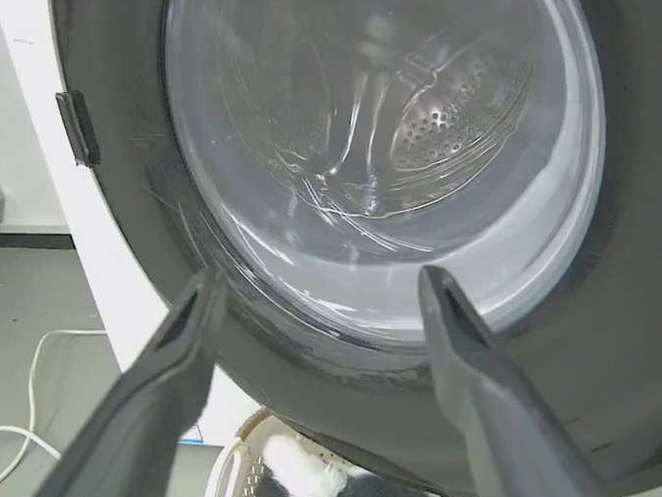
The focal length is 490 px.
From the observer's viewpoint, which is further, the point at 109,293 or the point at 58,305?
the point at 58,305

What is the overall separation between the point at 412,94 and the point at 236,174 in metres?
0.171

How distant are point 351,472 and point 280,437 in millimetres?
82

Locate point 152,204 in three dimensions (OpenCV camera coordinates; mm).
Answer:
(-156, -38, 419)

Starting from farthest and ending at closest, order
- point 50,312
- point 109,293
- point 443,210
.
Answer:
point 50,312 → point 109,293 → point 443,210

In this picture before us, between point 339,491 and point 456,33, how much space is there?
1.405 feet

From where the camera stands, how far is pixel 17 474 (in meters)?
0.647

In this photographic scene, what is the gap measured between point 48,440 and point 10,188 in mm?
696

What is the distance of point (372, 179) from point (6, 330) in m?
0.863

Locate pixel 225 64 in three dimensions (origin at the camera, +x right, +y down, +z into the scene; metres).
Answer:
(-0.089, -0.152, 0.400)

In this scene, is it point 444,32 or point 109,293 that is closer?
point 444,32

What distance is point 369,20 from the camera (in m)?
0.378

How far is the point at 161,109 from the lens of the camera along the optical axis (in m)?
0.402

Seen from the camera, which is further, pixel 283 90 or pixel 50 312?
pixel 50 312

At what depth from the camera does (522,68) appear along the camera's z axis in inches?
14.57

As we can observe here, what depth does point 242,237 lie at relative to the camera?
17.72 inches

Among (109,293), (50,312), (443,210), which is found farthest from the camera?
(50,312)

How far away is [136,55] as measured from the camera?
0.376m

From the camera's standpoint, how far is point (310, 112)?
421 millimetres

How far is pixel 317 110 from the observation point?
420mm

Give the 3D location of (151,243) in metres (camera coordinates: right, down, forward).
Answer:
(-0.161, -0.004, 0.430)

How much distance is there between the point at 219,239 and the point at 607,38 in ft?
1.102

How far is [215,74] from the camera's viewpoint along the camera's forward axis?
1.322 ft
